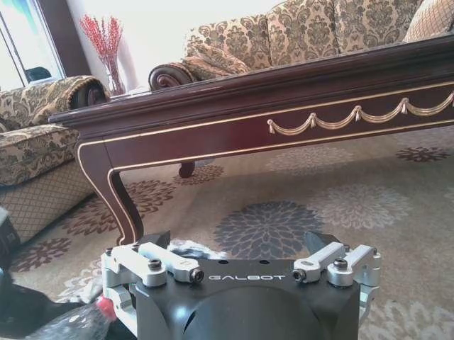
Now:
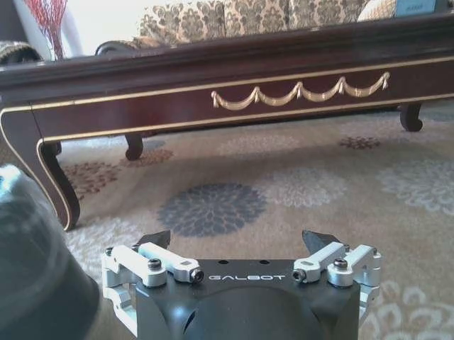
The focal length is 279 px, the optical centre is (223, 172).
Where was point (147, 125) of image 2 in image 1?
[206, 152]
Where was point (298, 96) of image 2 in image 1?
[356, 119]
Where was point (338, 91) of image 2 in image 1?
[401, 112]
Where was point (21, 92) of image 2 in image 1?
[96, 128]
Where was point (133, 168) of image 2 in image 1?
[186, 185]
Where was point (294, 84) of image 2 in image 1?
[351, 108]
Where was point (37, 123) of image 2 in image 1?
[109, 154]
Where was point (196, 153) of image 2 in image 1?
[246, 169]
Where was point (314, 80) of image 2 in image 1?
[373, 102]
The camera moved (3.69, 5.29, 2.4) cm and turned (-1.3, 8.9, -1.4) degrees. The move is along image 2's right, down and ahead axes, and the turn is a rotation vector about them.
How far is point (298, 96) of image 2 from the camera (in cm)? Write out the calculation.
Match in image 1: (356, 119)
Lens distortion: small
With the camera's turn undone = (356, 119) rotated by (1.3, -8.9, 1.4) degrees = (308, 118)
Parallax in y = 118 - 96 = 22 px
Pixels from centre = 118 - 172 = -54 px
Depth = (focal length * move down - pixels from centre * move ahead) / parallax = (279 * 5.29 - (-54) * 2.4) / 22 = (1475.91 - (-129.6)) / 22 = 1605.51 / 22 = 73.0 cm
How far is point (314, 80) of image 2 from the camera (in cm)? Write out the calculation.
Match in image 1: (373, 102)
Lens distortion: small
With the camera's turn undone = (373, 102) rotated by (1.3, -8.9, 1.4) degrees = (323, 103)
Parallax in y = 103 - 80 = 23 px
Pixels from centre = 103 - 172 = -69 px
Depth = (focal length * move down - pixels from centre * move ahead) / parallax = (279 * 5.29 - (-69) * 2.4) / 23 = (1475.91 - (-165.6)) / 23 = 1641.51 / 23 = 71.4 cm
